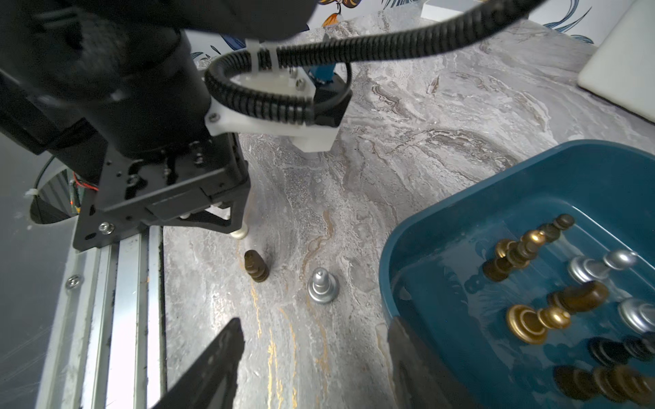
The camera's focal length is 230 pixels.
Let me know the depth of the surface at (x=511, y=386). Give it in meters. A rough figure will do. around 0.16 metres
Okay, the surface at (x=338, y=321) versus the surface at (x=456, y=129): which one's closer to the camera? the surface at (x=338, y=321)
Given the surface at (x=282, y=364) and the surface at (x=329, y=241), return the one farther from the camera. the surface at (x=329, y=241)
Can you tell how far the surface at (x=158, y=158) is from the camera, in meters? A rough figure will do. around 0.11 metres
Find the distance between the surface at (x=100, y=231) and the camera. Give it in meters. A rough figure will do. around 0.23 metres
What is the direct line distance between the surface at (x=338, y=321) and the surface at (x=100, y=231), in meters? A rough figure will do. around 0.25 metres
